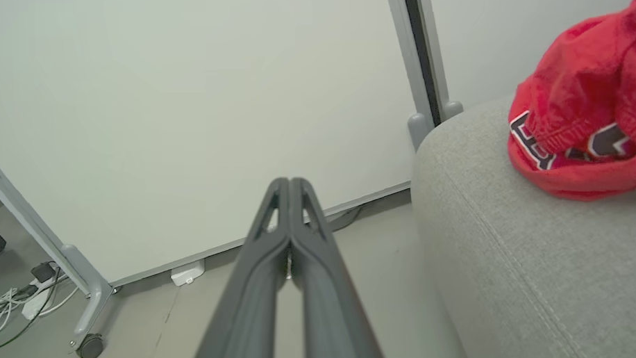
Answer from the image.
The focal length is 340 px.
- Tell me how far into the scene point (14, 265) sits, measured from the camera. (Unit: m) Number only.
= 1.562
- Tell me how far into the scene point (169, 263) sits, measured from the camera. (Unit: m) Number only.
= 0.930
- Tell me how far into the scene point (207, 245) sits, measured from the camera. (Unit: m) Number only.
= 0.909
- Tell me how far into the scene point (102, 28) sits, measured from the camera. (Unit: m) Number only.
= 0.625
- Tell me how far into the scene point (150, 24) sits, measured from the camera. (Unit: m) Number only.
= 0.631
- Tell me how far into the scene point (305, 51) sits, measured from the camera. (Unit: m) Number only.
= 0.684
